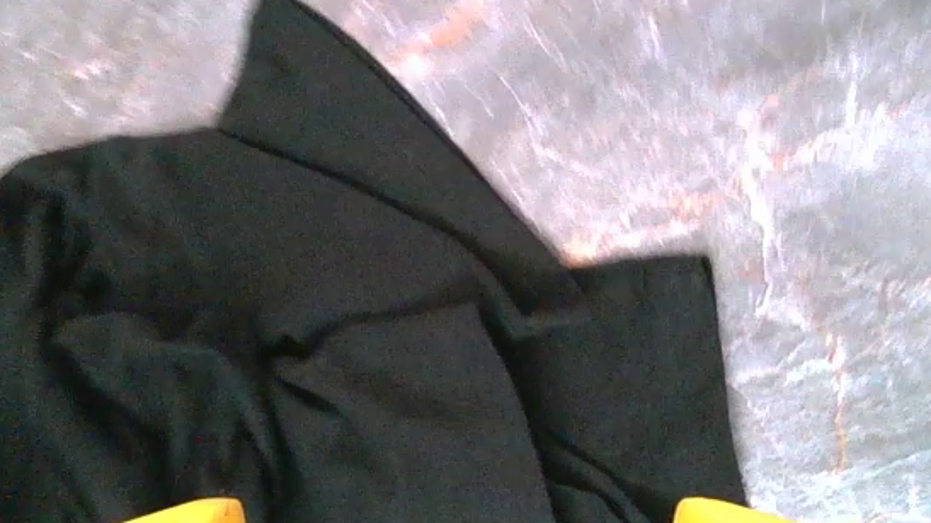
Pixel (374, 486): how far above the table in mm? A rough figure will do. 34 millimetres
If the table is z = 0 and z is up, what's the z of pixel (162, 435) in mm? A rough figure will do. 53 millimetres
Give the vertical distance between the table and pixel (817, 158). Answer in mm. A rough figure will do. 0 millimetres
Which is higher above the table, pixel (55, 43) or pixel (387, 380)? pixel (387, 380)
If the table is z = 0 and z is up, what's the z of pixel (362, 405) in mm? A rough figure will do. 31 millimetres
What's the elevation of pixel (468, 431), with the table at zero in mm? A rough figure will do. 25 millimetres
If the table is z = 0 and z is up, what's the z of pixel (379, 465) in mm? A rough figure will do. 33 millimetres
